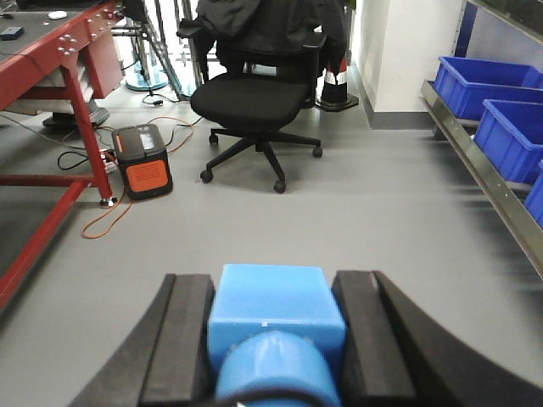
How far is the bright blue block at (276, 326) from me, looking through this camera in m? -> 0.09
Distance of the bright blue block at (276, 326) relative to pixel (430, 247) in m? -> 1.70
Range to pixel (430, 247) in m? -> 1.66
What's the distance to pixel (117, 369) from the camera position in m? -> 0.08
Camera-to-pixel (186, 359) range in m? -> 0.08
